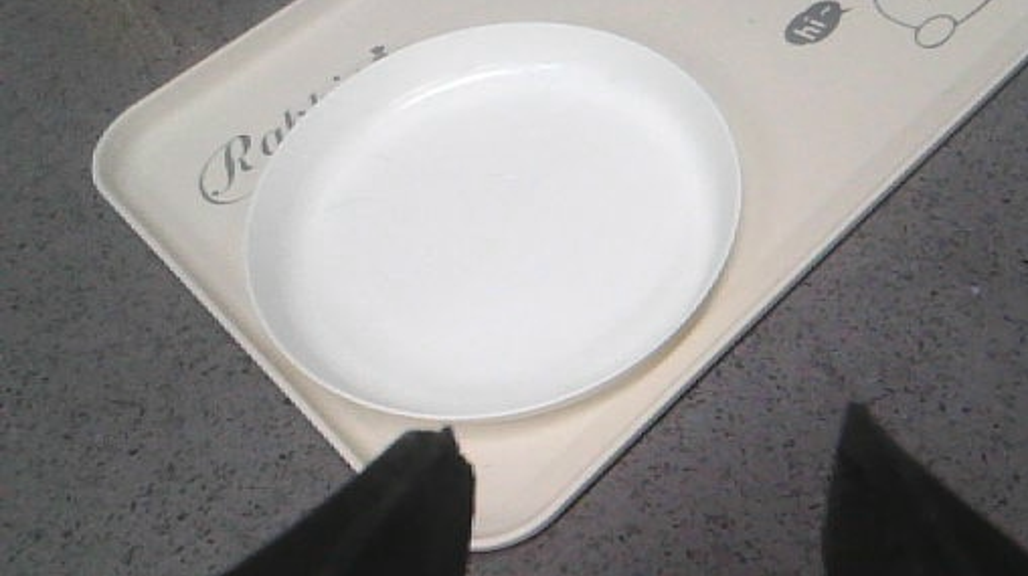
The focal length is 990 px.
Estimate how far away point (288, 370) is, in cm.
34.7
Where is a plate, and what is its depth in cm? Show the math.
Pixel: (492, 223)
Edge pixels: (246, 242), (739, 201)
Size in the image = √((739 − 246)² + (242 − 201)²) = 495 px
Physical size ≈ 18.0 cm
Depth = focal length × physical size / size in the image = 990 × 18.0 / 495 = 36.0 cm
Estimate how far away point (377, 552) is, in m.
0.092
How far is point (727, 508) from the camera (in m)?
0.311
